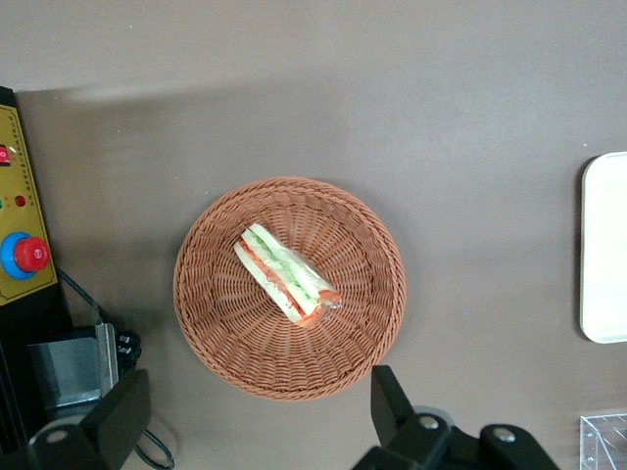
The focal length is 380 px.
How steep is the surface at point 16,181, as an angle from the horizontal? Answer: 85 deg
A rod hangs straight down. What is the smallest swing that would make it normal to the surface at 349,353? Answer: 55 deg
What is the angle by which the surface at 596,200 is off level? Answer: 2 deg
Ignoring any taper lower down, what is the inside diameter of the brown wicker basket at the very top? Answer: 27 cm
